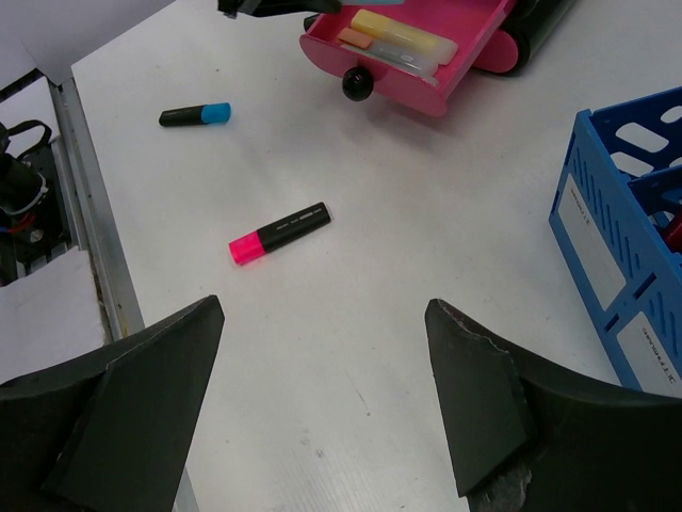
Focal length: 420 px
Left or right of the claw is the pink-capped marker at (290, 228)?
left
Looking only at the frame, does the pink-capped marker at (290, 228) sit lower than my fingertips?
no
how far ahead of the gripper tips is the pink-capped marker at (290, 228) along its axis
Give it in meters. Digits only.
0.203
